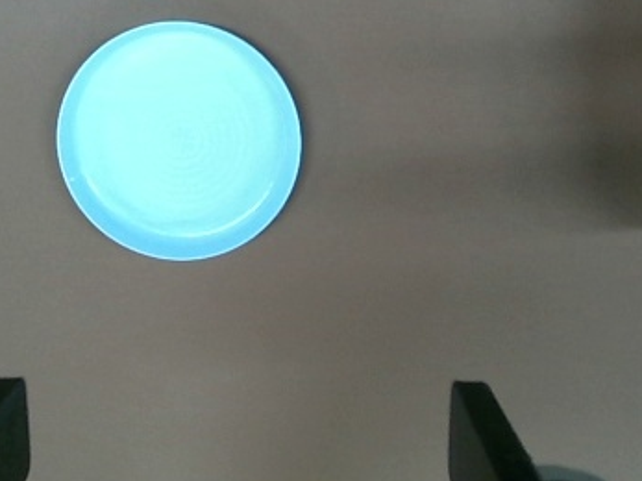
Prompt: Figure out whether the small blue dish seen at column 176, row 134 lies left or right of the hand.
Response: left

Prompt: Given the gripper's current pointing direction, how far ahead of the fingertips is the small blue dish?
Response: ~0.401m

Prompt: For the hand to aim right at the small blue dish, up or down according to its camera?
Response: up

